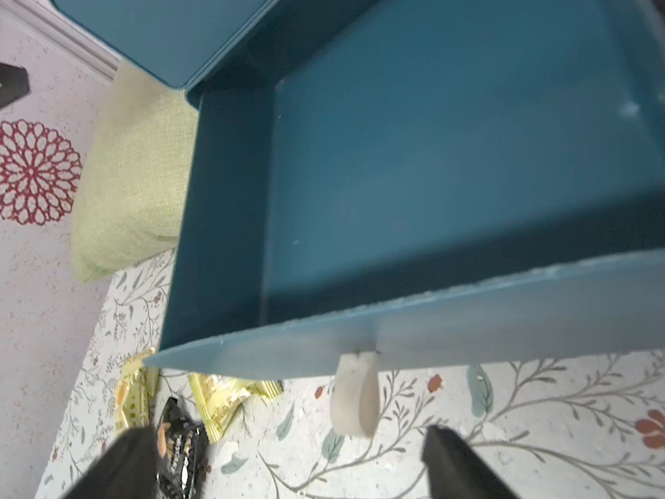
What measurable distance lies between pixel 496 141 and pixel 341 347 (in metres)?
0.094

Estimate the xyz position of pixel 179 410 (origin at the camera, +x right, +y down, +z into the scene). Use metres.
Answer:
(-0.144, 0.139, 0.365)

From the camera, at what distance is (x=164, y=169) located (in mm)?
321

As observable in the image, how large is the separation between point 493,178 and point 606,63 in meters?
0.048

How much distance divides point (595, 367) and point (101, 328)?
621 mm

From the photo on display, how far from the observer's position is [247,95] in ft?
0.802

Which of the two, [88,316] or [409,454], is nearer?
[409,454]

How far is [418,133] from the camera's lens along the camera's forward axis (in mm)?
181

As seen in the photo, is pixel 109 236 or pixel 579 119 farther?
pixel 109 236

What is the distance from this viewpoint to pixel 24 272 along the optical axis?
23.60 inches

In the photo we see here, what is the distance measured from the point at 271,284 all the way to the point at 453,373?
106mm

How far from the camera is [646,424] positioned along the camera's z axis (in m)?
0.171

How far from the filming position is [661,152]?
5.00 inches

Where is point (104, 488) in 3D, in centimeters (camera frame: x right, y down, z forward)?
(-4.3, 4.2, 7.3)

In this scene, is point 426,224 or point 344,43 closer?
point 426,224

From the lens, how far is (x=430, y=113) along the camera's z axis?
179 millimetres

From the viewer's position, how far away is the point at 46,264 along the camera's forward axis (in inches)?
24.61

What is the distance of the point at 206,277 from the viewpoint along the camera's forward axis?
193 mm

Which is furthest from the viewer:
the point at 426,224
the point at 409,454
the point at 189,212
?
the point at 409,454

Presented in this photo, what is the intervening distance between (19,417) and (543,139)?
757 mm

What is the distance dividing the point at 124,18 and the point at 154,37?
0.050ft

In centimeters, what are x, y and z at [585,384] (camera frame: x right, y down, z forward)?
(10.6, 5.3, 18.7)

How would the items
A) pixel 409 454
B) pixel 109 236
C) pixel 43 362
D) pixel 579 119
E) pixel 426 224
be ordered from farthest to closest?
pixel 43 362, pixel 109 236, pixel 409 454, pixel 426 224, pixel 579 119
